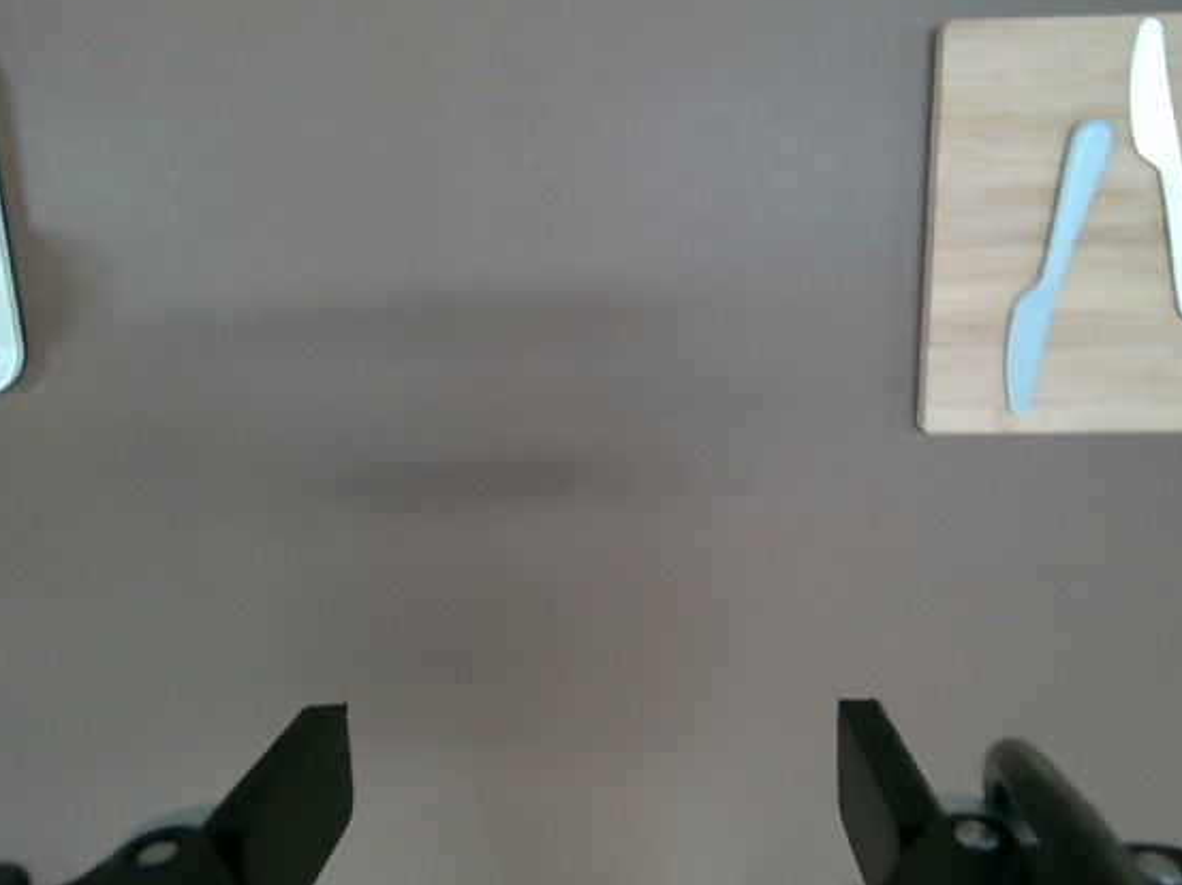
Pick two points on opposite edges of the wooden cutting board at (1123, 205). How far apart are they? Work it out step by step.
True span ≈ 23.8 cm
Edge pixels: (1123, 18), (1123, 430)
Apparent span = 430 - 18 = 412 px
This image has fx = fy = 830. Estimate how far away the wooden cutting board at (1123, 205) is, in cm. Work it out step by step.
Depth = focal length · true span / apparent span = 830 · 23.8 / 412 = 47.9 cm
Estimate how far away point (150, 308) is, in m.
0.523
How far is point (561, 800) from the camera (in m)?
0.593
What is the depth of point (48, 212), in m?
0.511
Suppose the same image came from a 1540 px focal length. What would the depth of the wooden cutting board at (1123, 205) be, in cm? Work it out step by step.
Depth = focal length · true span / apparent span = 1540 · 23.8 / 412 = 89.0 cm
